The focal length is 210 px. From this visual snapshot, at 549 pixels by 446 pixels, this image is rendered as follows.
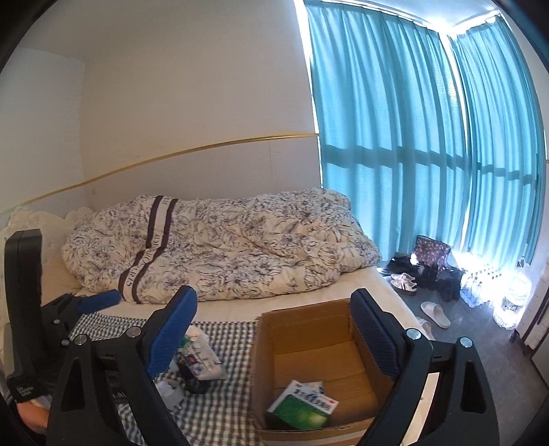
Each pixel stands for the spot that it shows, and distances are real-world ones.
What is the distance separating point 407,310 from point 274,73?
59.10 inches

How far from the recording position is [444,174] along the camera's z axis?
139.8 cm

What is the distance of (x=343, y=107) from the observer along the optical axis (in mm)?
1275

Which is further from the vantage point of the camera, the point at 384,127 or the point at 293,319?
the point at 384,127

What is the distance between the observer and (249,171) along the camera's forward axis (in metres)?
1.37

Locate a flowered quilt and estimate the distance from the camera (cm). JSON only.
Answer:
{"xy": [219, 250], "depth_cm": 93.9}

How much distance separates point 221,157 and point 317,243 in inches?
36.60

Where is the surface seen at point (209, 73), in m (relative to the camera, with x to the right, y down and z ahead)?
(-0.455, -1.104, 1.142)

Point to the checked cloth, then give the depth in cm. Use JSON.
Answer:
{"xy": [226, 404], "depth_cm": 33.8}

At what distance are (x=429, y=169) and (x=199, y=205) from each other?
185.2 centimetres

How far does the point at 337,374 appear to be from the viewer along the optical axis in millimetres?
380

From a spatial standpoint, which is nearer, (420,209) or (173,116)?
(173,116)

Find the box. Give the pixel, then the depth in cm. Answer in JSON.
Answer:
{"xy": [308, 347], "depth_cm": 46.0}

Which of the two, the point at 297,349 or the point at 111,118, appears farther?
the point at 111,118

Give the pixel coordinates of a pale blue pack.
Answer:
(317, 389)

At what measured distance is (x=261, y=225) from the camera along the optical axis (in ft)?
3.06

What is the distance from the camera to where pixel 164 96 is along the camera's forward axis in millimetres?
1187

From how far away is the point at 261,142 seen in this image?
1311 mm

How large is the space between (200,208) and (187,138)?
55.2 centimetres

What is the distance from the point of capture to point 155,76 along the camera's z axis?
1.12 meters

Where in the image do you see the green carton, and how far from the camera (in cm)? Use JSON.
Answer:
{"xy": [304, 410], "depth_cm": 25.0}

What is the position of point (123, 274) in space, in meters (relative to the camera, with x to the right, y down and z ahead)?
(-0.688, 0.201, 0.772)
